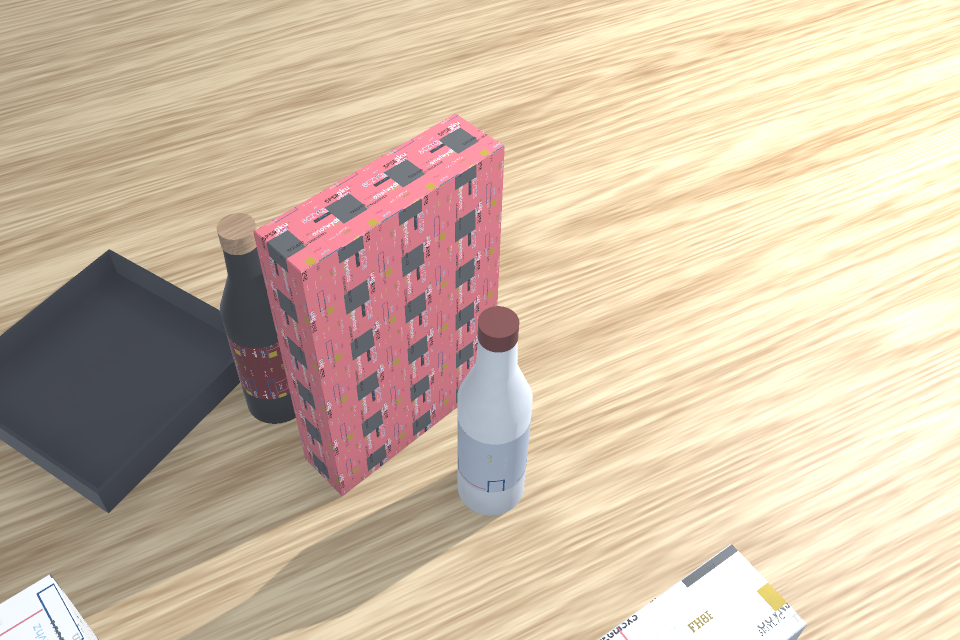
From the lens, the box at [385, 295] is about 28.6 in away.
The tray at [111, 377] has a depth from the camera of 37.0 in.
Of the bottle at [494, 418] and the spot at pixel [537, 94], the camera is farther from the spot at pixel [537, 94].
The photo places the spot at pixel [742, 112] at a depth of 48.4 in.
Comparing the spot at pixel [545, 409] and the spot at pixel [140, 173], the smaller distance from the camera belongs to the spot at pixel [545, 409].
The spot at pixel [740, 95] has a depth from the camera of 49.3 in.
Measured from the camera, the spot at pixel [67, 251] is 41.5 in away.
